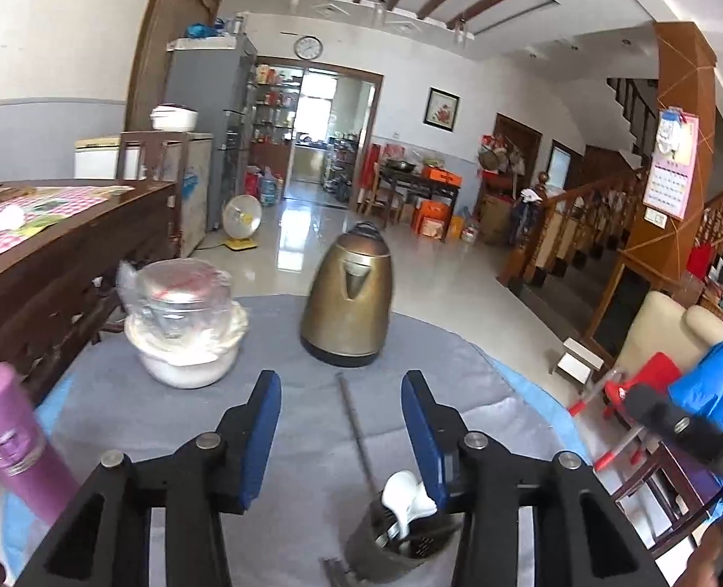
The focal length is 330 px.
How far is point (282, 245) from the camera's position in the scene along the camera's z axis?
2.671 m

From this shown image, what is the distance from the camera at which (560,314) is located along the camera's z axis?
233.3 centimetres

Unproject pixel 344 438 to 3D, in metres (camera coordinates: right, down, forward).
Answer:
(-0.021, 0.194, 0.407)

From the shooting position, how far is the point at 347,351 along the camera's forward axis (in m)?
0.532

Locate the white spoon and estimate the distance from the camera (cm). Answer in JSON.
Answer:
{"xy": [405, 494], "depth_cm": 24.3}

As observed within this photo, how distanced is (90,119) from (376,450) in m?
2.174

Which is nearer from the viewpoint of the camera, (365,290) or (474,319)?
(365,290)

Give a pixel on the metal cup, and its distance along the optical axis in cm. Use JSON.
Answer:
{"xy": [395, 550], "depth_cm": 20.9}

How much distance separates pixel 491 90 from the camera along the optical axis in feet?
12.664

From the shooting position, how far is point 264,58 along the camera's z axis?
3330 millimetres

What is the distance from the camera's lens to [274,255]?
242.4cm

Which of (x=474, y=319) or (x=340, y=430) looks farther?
(x=474, y=319)

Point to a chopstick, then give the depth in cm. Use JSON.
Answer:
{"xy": [358, 435], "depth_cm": 41.8}

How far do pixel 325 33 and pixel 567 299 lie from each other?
13.717 feet

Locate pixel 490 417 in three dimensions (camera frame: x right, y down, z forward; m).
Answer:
(0.222, 0.208, 0.498)

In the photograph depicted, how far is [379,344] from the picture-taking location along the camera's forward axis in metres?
0.565

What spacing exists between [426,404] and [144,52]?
274.5cm

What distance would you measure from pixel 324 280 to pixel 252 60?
3161mm

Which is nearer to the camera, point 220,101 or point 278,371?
point 278,371

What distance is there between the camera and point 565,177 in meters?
4.648
